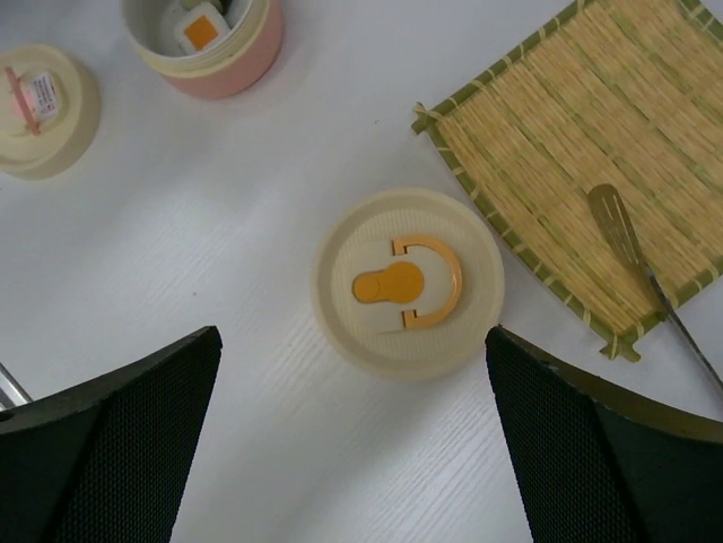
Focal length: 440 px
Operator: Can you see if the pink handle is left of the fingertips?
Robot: Yes.
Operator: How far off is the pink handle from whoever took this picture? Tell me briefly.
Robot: About 0.367 m.
